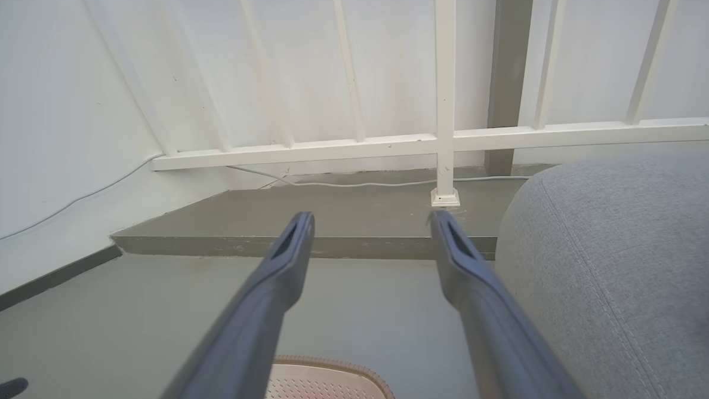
d(the white railing at pixel (446, 143), the point at (612, 331)) (m) = 0.515
the white railing at pixel (446, 143) observed depth (m) = 0.670
straight-line distance the point at (268, 47) to the point at (355, 301) (m) = 0.756
the point at (317, 27) to the point at (332, 243) dist (m) = 0.602
range the point at (503, 157) to the point at (520, 338) (m) = 0.884
